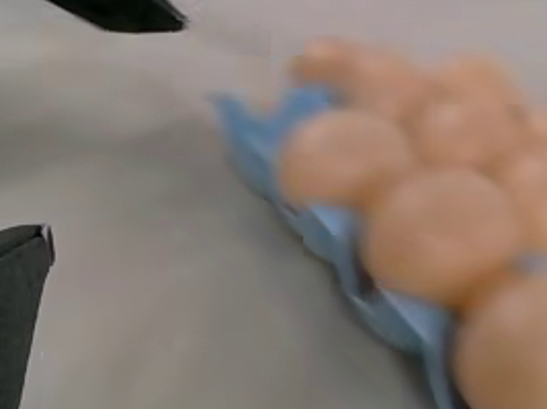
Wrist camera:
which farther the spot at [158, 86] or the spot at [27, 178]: the spot at [158, 86]
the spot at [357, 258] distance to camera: 23.6 cm
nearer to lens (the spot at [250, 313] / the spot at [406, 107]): the spot at [250, 313]
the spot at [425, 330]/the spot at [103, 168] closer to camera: the spot at [425, 330]
